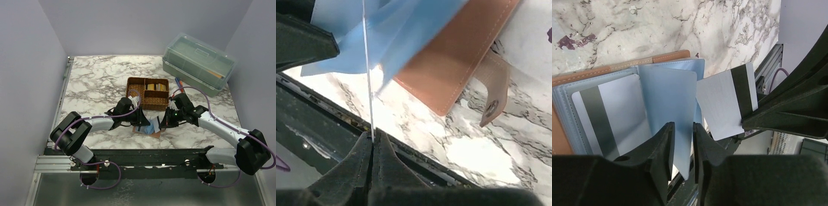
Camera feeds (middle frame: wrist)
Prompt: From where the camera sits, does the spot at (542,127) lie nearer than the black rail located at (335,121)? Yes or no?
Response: Yes.

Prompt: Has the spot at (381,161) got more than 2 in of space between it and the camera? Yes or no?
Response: Yes.

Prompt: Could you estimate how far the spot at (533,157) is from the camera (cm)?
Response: ~20 cm.

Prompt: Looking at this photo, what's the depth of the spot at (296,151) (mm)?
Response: ~430 mm.

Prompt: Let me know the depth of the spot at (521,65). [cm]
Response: ~18 cm.

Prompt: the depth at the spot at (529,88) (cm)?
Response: ~18 cm.

